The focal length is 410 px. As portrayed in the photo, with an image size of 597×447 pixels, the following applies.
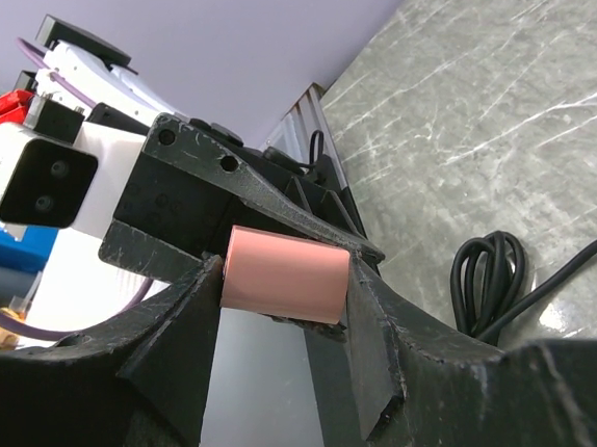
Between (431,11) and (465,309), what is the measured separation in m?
0.40

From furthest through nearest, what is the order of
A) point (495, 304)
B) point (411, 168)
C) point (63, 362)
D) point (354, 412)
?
point (411, 168)
point (354, 412)
point (495, 304)
point (63, 362)

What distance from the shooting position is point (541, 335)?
0.28 metres

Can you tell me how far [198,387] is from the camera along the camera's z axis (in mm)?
109

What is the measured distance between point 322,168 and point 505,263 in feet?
0.99

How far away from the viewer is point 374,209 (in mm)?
473

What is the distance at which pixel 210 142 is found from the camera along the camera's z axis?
7.47 inches

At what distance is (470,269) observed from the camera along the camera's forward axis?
328mm

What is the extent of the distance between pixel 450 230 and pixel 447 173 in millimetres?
64

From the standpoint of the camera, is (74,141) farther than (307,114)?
No

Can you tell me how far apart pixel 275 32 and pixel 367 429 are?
0.67 metres

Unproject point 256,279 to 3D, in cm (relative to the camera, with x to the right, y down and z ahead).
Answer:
(-1.4, 1.8, 13.3)

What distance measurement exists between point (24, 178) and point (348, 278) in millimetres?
151

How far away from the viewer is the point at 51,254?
2399 millimetres

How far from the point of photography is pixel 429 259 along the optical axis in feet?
1.26

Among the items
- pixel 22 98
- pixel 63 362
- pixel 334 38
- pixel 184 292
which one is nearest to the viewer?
pixel 63 362

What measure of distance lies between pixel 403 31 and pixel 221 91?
1.059 feet

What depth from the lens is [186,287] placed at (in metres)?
0.11

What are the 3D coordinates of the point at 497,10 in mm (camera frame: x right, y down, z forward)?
(214, -228, 429)

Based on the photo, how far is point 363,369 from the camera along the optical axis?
0.323 feet

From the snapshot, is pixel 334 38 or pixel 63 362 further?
pixel 334 38

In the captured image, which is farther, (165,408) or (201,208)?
(201,208)

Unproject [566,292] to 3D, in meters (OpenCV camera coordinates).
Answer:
(0.185, 0.048, 0.281)
